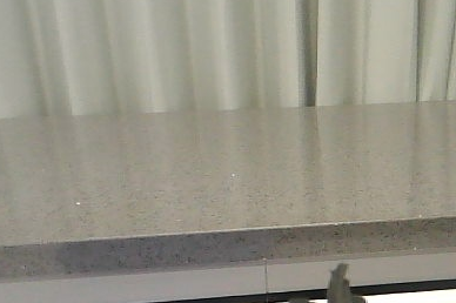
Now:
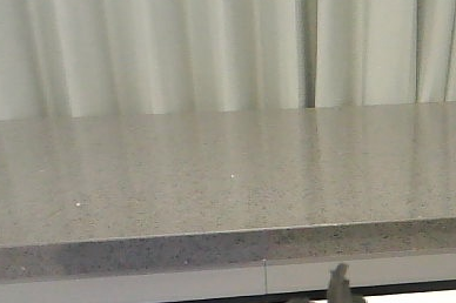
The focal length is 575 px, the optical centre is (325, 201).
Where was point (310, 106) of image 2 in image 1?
[311, 104]
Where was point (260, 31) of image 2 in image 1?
[260, 29]
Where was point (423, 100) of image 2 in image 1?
[424, 99]
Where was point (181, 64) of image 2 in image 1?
[181, 62]
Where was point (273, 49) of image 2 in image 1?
[273, 48]
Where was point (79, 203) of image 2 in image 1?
[79, 202]
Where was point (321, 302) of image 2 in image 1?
[321, 301]
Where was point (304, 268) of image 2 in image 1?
[305, 267]
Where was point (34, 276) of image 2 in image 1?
[34, 275]
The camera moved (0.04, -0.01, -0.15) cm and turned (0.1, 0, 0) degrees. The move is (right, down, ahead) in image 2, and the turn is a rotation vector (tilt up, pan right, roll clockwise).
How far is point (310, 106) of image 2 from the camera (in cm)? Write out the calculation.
In image 1: (311, 104)
Lens distortion: small
Without the rotation = (311, 104) rotated by (-0.1, 0, 0) degrees = (311, 105)
Disparity in x = 311 − 310 = 1 px, too small to triangulate
Estimated depth ≈ 114.5 cm
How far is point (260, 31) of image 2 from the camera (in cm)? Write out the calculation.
In image 1: (260, 29)
Lens distortion: small
Without the rotation = (260, 29) rotated by (-0.1, 0, 0) degrees = (260, 30)
Disparity in y = 30 − 31 = -1 px, too small to triangulate
Estimated depth ≈ 107.3 cm
